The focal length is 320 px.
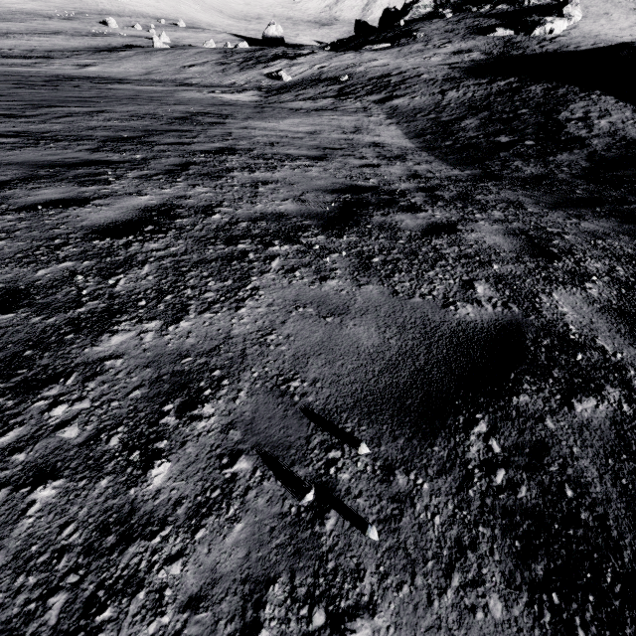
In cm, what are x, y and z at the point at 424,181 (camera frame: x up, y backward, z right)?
(277, -644, 216)

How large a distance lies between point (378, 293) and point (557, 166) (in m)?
9.43

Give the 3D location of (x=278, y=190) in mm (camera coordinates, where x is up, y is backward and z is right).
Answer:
(1842, -4586, -566)

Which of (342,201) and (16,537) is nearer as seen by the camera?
(16,537)

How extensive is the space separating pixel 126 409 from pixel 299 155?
7033 millimetres

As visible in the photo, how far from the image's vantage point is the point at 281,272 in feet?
8.00

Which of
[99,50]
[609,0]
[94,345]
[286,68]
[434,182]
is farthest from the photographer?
[609,0]

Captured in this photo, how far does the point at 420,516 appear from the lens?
1071 millimetres

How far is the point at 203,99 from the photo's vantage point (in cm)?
1462

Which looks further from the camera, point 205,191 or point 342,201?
point 342,201

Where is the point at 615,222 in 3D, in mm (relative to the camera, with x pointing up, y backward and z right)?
(1378, -4570, 4278)

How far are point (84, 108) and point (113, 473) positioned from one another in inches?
485

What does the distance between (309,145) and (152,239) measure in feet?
22.8

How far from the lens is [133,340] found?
168 centimetres

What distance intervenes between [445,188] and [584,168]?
17.7 feet

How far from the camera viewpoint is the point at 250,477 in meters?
1.14

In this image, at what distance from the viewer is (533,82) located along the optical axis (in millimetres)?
16891

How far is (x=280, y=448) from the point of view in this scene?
4.06 feet

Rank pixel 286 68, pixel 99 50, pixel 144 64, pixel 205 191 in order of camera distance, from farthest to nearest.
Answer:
1. pixel 99 50
2. pixel 144 64
3. pixel 286 68
4. pixel 205 191

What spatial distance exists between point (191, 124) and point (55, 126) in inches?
130

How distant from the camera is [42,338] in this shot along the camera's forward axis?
165 cm

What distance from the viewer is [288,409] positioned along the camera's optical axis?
139 centimetres
